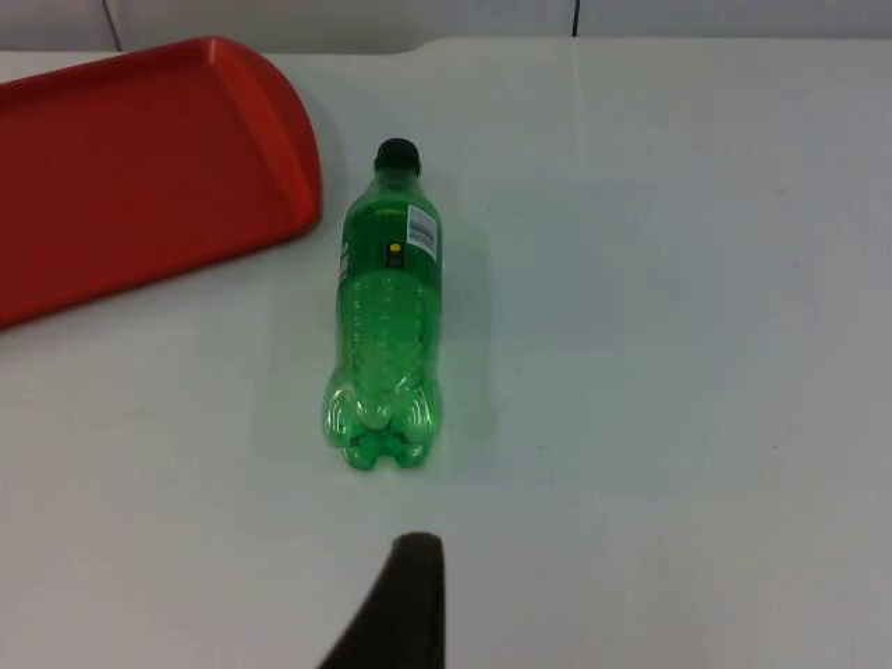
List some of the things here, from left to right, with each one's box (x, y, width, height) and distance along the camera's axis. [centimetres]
red tray: [0, 38, 321, 288]; 61.8 cm
green plastic bottle: [323, 138, 119, 332]; 42.6 cm

